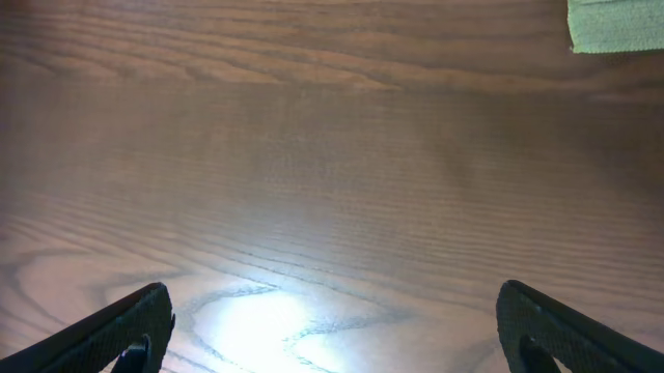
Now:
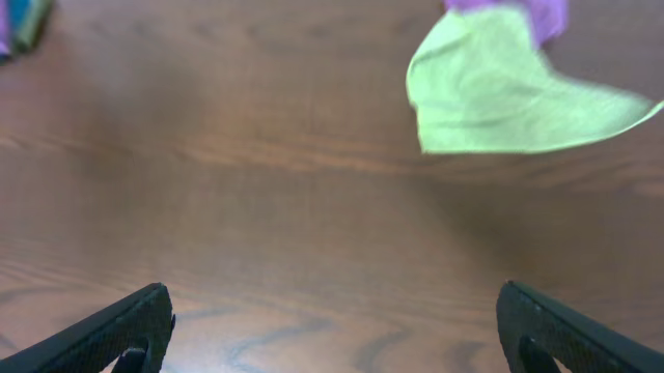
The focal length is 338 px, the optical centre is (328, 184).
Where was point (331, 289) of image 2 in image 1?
[418, 269]
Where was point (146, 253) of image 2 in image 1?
[169, 211]
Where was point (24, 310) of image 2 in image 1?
[49, 274]
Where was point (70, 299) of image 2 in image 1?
[93, 265]
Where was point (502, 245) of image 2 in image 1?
out of view
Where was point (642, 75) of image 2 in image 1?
out of view
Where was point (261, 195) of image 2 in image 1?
[312, 129]
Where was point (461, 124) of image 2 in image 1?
out of view
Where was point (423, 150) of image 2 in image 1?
[573, 49]
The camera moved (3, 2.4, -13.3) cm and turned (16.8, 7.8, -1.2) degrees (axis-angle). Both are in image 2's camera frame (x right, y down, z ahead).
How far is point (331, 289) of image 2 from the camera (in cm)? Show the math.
Same point in image 1: (418, 269)
Lens distortion: small
With the camera's turn undone = (418, 269) rotated by (-16.8, -7.8, 1.2) degrees = (375, 384)
Parallax in y = 384 - 289 = 95 px
Pixels from centre = 384 - 184 = 200 px
Depth = (focal length * move down - pixels from centre * move ahead) / parallax = (338 * 2.4 - 200 * (-13.3)) / 95 = (811.2 - (-2660)) / 95 = 3471.2 / 95 = 36.5 cm
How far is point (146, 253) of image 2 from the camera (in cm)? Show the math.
Same point in image 1: (169, 211)
Lens distortion: small
With the camera's turn undone = (169, 211) rotated by (-16.8, -7.8, 1.2) degrees = (92, 319)
Parallax in y = 319 - 253 = 66 px
Pixels from centre = 319 - 184 = 135 px
Depth = (focal length * move down - pixels from centre * move ahead) / parallax = (338 * 2.4 - 135 * (-13.3)) / 66 = (811.2 - (-1795.5)) / 66 = 2606.7 / 66 = 39.5 cm
